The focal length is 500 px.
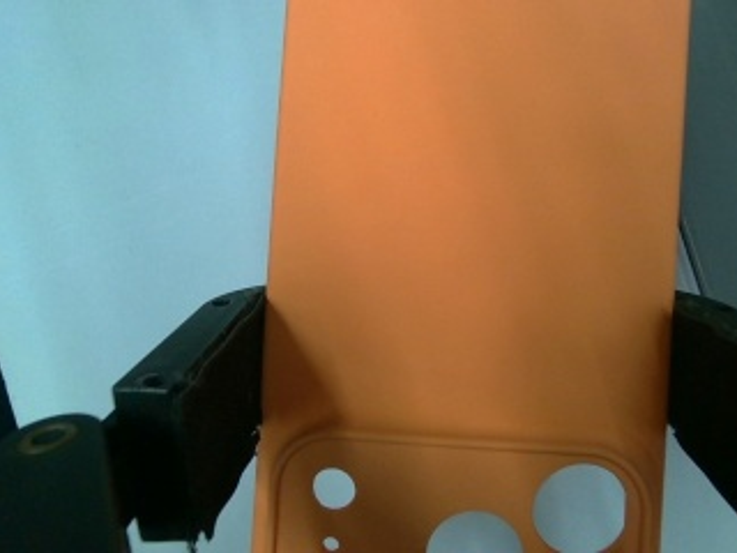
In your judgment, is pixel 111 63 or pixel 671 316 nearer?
pixel 671 316

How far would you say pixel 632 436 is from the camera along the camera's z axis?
7.6 centimetres

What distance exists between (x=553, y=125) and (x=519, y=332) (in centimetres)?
3.3

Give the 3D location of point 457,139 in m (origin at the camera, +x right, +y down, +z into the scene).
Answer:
(0.014, -0.021, 0.078)

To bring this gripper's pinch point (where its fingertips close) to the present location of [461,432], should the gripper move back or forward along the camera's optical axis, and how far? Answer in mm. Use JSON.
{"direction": "back", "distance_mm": 34}

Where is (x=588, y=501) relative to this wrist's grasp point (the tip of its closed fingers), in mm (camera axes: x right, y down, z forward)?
(49, 61, 37)

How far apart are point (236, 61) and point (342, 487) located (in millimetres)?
138

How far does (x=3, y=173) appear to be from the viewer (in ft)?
0.560

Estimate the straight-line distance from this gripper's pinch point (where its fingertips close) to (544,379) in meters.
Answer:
0.037

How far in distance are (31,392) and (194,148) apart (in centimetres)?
9.4

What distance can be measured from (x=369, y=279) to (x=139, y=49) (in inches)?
5.36

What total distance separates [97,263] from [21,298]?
0.027 m

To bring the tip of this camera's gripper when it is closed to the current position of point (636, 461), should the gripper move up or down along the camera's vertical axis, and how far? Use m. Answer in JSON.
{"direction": "down", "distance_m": 0.021}

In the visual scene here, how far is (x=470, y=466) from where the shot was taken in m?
0.078

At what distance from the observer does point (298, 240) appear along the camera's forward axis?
0.266 feet

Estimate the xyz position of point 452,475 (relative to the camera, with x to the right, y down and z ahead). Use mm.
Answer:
(13, 32, 78)

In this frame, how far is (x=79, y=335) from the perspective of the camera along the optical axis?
0.548ft

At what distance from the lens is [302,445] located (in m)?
0.081

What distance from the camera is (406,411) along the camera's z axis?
7.8 cm

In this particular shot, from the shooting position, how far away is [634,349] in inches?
2.99

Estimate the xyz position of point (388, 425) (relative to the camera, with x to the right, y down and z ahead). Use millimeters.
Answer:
(3, 23, 79)

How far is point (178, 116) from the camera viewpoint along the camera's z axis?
0.541 feet

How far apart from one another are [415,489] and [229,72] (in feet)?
0.460

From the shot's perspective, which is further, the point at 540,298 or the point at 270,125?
the point at 270,125
